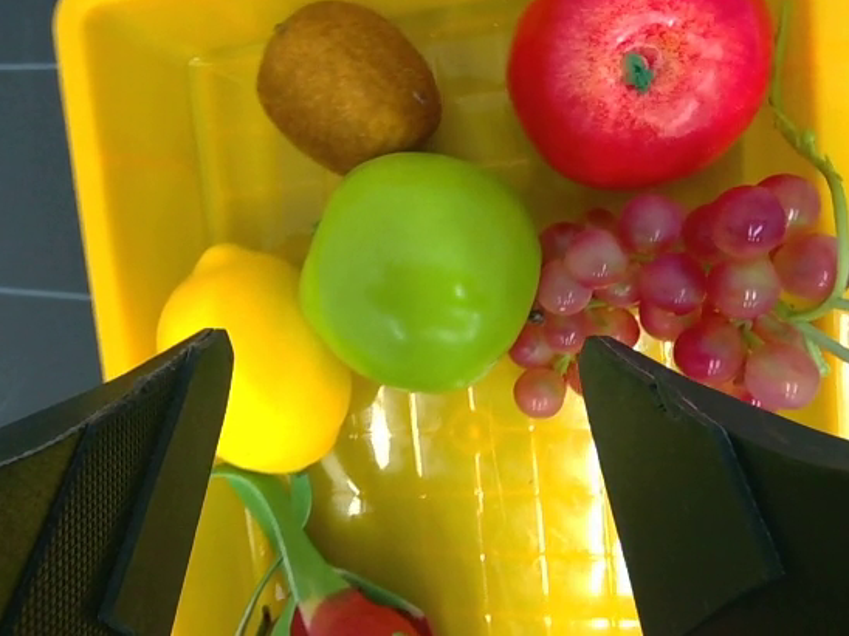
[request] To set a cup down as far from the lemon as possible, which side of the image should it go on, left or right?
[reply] right
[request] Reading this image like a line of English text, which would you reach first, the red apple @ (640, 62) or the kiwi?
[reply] the kiwi
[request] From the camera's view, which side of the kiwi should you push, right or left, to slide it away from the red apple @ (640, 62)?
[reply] right
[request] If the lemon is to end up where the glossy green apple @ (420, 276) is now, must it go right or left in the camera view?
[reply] right
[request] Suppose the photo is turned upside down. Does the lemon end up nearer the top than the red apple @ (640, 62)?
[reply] yes
